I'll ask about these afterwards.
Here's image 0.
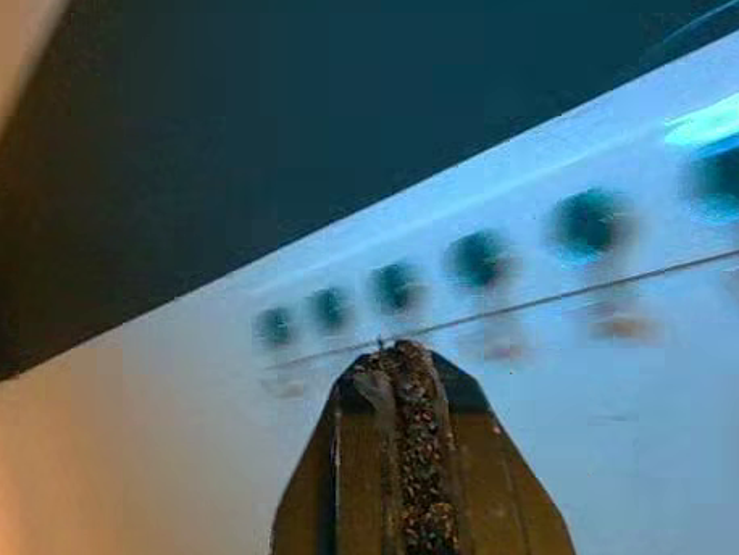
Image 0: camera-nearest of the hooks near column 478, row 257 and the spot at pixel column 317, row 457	the spot at pixel column 317, row 457
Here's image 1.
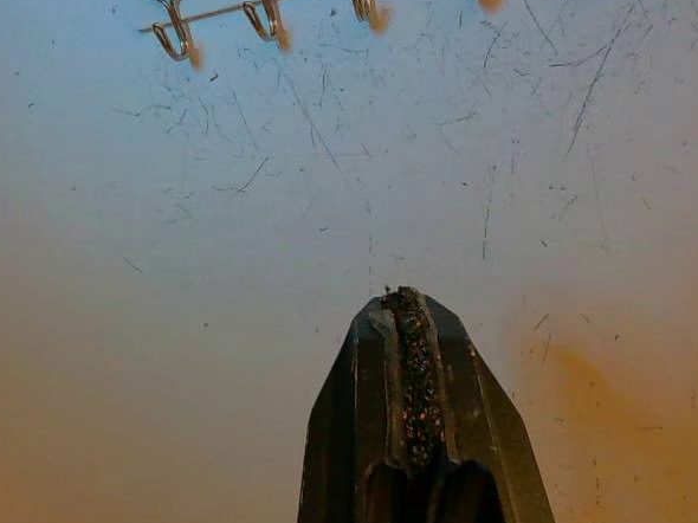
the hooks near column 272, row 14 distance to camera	0.176 metres
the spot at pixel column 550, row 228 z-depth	0.161 metres
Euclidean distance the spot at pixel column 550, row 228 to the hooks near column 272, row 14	0.126 metres
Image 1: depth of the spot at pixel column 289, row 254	0.198 metres
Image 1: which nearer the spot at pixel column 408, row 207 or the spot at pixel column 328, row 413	the spot at pixel column 328, row 413
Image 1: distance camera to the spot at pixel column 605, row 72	0.149 metres
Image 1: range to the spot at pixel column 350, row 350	0.086 metres
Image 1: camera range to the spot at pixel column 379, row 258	0.184 metres
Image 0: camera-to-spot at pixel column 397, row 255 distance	0.228 metres
